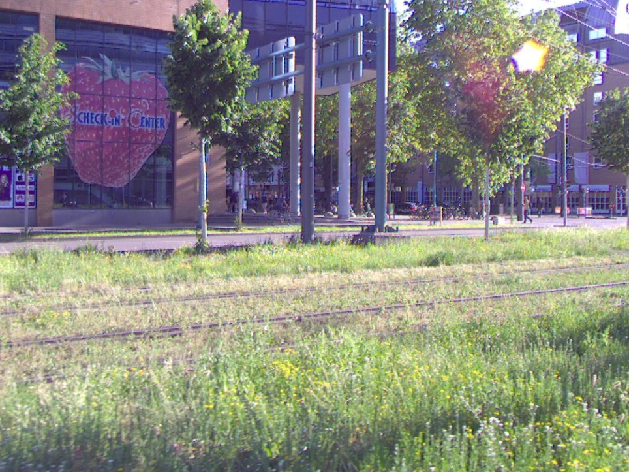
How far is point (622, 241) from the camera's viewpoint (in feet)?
76.0

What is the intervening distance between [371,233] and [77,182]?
63.9 ft

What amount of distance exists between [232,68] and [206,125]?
5.38 ft

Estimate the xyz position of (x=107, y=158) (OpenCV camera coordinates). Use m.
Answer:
(-11.09, -3.96, 33.22)

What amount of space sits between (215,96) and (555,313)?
9818 mm

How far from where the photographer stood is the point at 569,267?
1576cm

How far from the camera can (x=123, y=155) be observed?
33773 millimetres

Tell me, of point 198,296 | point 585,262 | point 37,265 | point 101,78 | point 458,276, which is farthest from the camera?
point 101,78

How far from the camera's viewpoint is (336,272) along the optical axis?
13328mm

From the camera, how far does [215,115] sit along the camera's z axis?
618 inches

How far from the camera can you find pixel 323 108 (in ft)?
188

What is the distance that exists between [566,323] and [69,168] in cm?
3408

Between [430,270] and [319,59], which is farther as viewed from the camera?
[319,59]

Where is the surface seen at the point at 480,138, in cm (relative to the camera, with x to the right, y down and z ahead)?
(557, -321, 2265)

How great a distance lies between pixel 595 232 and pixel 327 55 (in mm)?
11629

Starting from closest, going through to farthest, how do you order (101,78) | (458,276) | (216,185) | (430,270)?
(458,276) → (430,270) → (101,78) → (216,185)

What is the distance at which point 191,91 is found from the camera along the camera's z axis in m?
16.0

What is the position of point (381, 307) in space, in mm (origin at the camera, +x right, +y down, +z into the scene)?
(931, 979, 9587)

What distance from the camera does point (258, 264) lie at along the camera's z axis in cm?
1377

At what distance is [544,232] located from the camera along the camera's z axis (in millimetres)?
24216

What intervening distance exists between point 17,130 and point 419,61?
35.2 meters

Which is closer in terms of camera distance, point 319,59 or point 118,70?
point 319,59

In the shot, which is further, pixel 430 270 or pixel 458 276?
pixel 430 270
